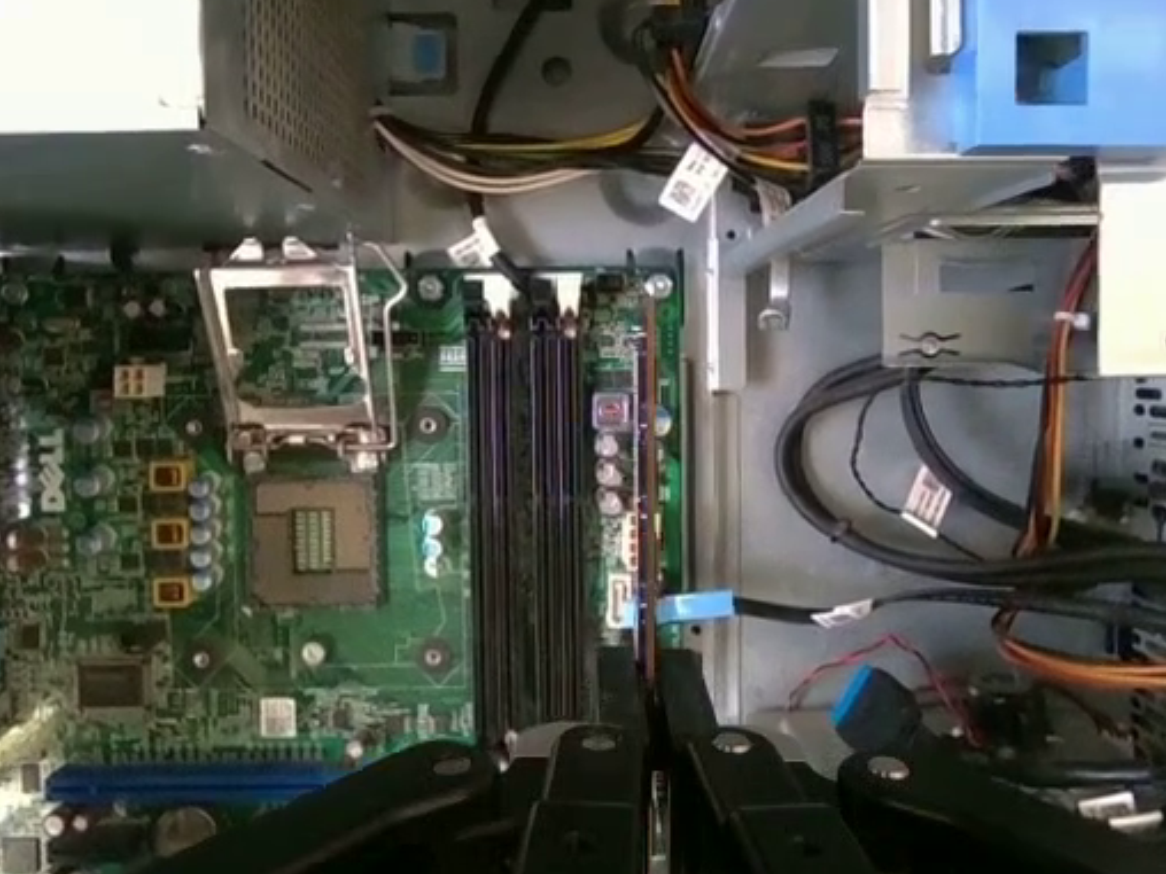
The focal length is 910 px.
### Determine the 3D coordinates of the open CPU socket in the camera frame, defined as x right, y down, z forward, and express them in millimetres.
(-84, 45, 289)

